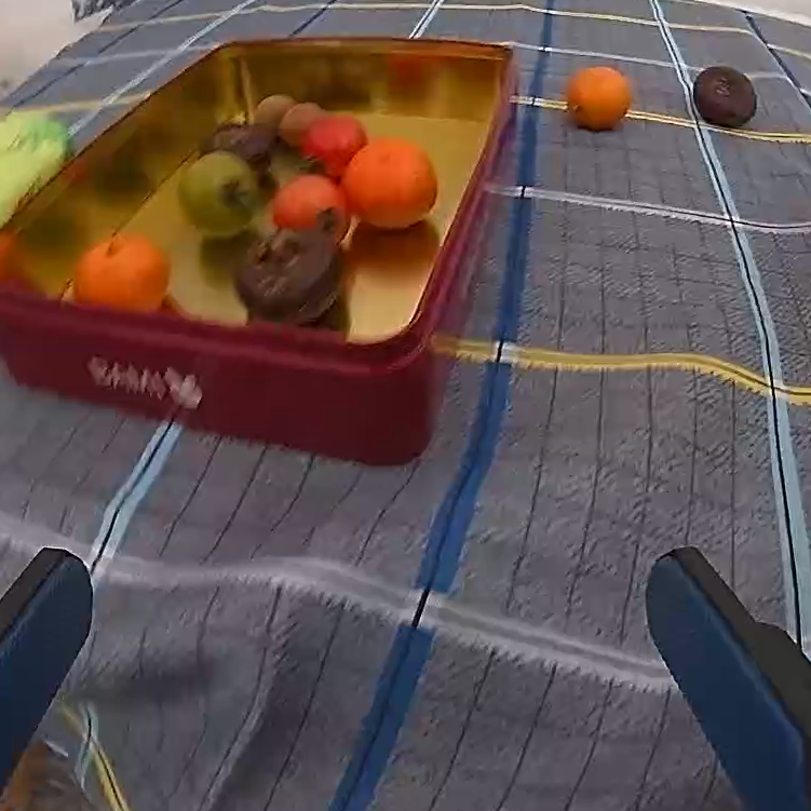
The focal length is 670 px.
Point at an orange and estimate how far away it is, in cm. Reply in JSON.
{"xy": [389, 186], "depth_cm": 26.1}
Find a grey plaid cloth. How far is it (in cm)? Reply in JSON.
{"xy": [335, 668], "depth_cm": 15.0}
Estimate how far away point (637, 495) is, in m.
0.176
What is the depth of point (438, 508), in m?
0.172
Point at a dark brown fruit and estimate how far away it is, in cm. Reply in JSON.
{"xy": [294, 274], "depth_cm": 23.3}
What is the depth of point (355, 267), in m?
0.270
